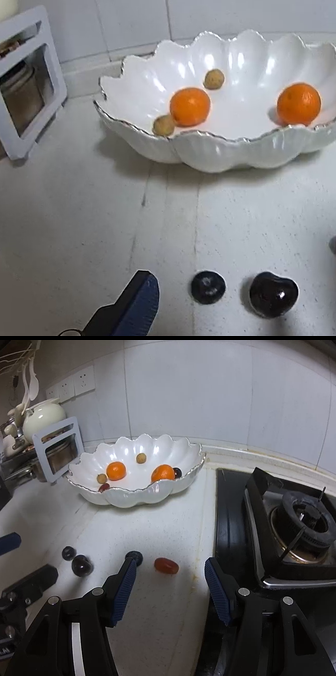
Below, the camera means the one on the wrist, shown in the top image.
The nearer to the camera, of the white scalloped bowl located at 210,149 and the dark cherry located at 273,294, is the dark cherry.
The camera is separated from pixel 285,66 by 38.9 centimetres.
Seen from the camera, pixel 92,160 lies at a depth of 35.2 centimetres.
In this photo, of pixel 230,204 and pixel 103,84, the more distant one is pixel 103,84.
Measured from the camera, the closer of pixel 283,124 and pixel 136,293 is pixel 136,293.
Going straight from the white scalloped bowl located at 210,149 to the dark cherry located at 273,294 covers 10.7 centimetres.
